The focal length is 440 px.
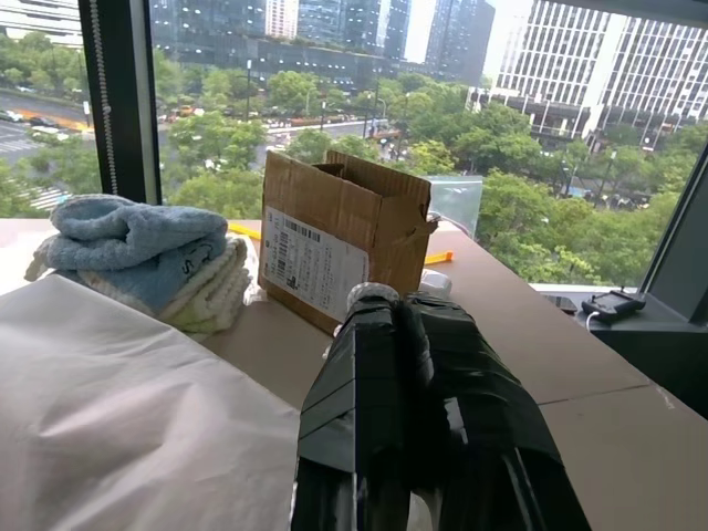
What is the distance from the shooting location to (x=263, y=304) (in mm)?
345

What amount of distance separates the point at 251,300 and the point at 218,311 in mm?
39

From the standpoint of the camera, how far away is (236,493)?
12.0 centimetres

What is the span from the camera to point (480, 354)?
6.6 cm

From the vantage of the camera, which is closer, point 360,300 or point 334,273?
point 360,300

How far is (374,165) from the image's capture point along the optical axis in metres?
0.355

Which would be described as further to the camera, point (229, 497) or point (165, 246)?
point (165, 246)

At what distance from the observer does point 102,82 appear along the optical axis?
0.424 m

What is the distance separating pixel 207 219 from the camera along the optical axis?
0.322m

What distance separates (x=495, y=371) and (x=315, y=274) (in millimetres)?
275

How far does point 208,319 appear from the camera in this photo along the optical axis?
310 millimetres

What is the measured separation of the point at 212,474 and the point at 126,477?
30 millimetres

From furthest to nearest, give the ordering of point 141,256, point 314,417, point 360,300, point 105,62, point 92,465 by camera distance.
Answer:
1. point 105,62
2. point 141,256
3. point 92,465
4. point 360,300
5. point 314,417

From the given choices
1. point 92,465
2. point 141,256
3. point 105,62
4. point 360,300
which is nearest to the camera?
point 360,300

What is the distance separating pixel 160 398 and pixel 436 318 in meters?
0.113

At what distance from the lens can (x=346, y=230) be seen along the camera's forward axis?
30.8 cm

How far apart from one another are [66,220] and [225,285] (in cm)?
11.4

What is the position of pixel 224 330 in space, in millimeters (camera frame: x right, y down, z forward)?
(-84, 44, 306)

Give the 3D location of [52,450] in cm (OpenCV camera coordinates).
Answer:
(-9.1, 5.7, 13.6)

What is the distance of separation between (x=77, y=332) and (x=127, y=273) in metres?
0.107

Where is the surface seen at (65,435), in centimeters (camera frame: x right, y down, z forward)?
(-8.8, 5.3, 13.8)

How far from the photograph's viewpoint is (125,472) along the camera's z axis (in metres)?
0.133

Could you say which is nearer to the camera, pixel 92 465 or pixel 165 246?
pixel 92 465
